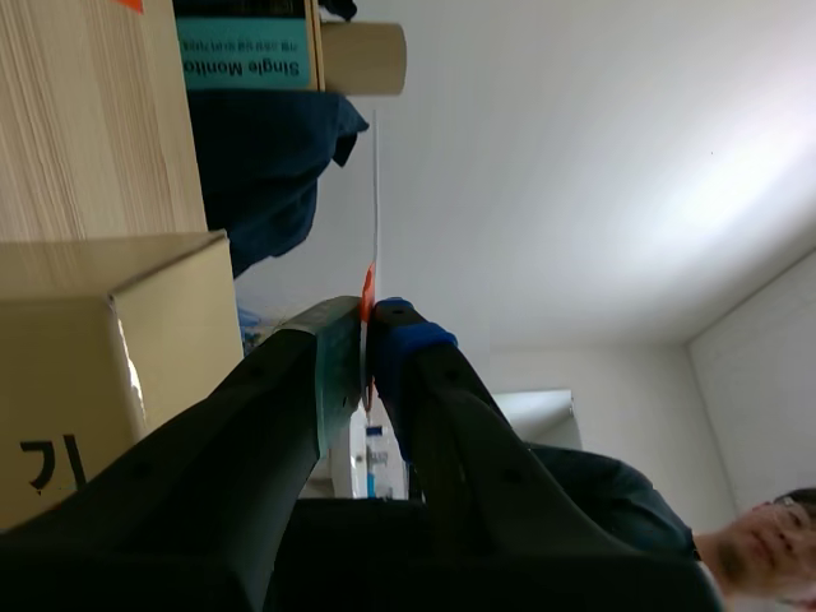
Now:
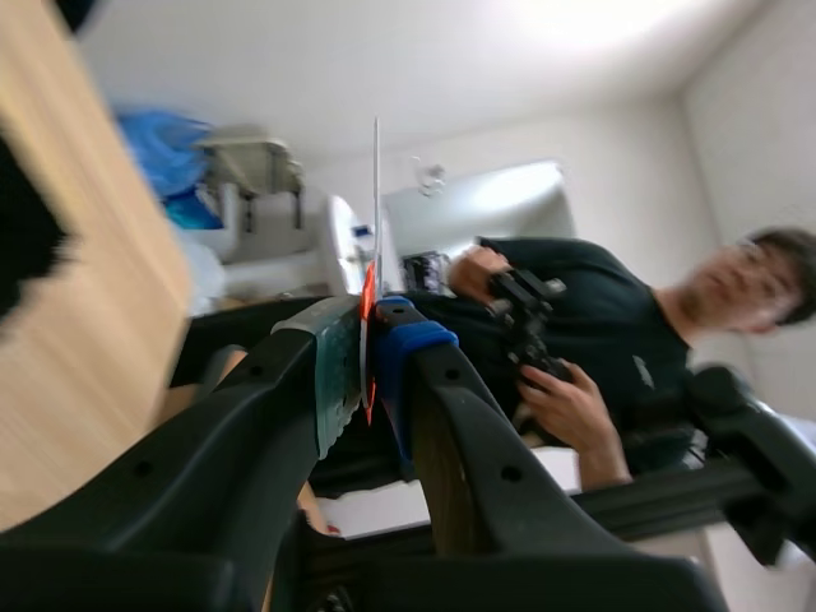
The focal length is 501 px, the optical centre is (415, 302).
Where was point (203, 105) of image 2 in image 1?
[256, 300]
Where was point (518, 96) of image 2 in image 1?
[539, 328]
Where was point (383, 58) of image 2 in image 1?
[424, 285]
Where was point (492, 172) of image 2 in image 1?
[509, 392]
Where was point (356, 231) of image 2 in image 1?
[368, 431]
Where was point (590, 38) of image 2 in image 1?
[608, 293]
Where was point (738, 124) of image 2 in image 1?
[744, 382]
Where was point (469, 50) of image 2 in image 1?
[501, 289]
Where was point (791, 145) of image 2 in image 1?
[797, 413]
